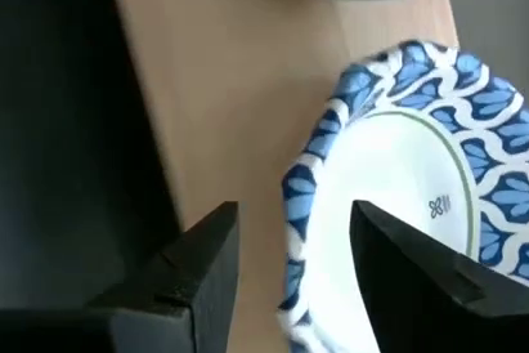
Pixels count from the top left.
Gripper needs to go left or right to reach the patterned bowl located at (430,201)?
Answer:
right
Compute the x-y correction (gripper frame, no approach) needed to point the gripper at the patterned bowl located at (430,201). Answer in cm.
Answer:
right: 7.6 centimetres, then down: 4.5 centimetres
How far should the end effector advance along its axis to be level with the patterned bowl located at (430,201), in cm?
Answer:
10.1 centimetres
